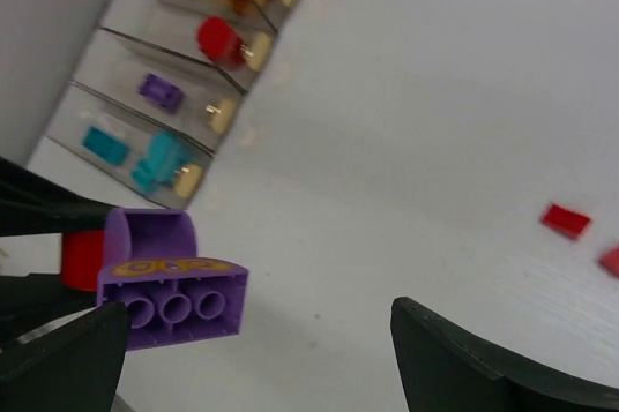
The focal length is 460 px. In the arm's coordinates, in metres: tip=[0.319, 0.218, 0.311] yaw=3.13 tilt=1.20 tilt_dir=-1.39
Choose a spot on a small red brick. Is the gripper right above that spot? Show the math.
Small red brick: pixel (568, 223)
Going straight down, the gripper lands at: (414, 354)
Gap right in the picture ≈ 0.131 m
Gap up in the picture ≈ 0.097 m
Picture right, in the arm's axes = (cos(yaw), sin(yaw)) = (cos(3.13), sin(3.13)) = (-1.000, 0.012)
Picture up, in the arm's axes = (-sin(yaw), cos(yaw)) = (-0.012, -1.000)
Move = gap right × picture right + gap up × picture up = 0.131 × (-1.000, 0.012) + 0.097 × (-0.012, -1.000) = (-0.132, -0.095) m
Target = tip + move = (0.319, 0.218) + (-0.132, -0.095) = (0.187, 0.123) m
Distance to move = √((-0.132)² + (-0.095)²) = 0.163 m
Lined up (within 0.02 m)? 0.163 ≥ 0.02, so no
